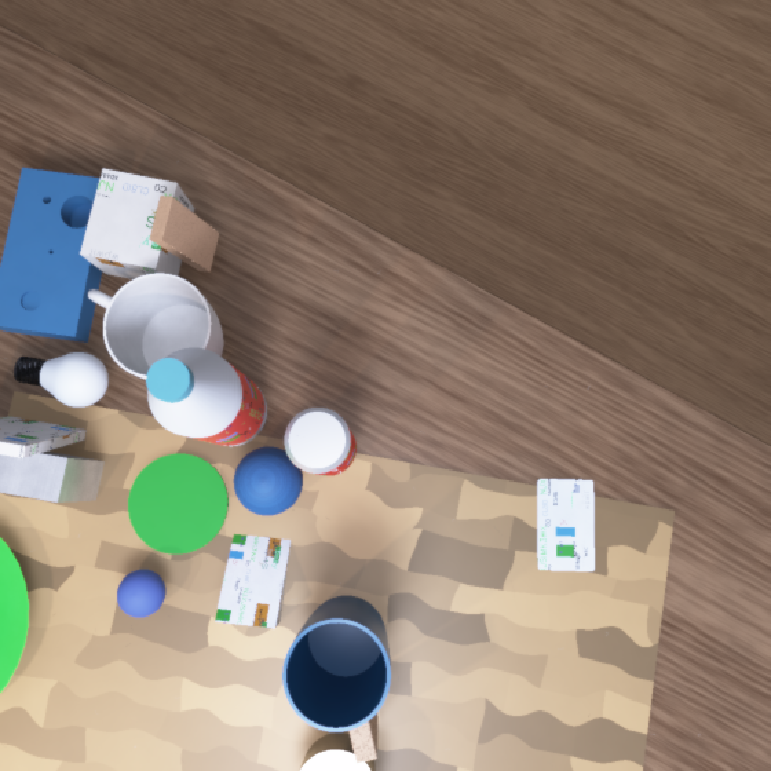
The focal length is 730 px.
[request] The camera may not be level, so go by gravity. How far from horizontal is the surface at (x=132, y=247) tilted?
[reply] approx. 0 deg
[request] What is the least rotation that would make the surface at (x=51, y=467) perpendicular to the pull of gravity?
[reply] approx. 0 deg
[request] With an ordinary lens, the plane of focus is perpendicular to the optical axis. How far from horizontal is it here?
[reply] approx. 8 deg
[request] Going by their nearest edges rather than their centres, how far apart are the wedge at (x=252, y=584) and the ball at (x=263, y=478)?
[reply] approx. 3.1 cm
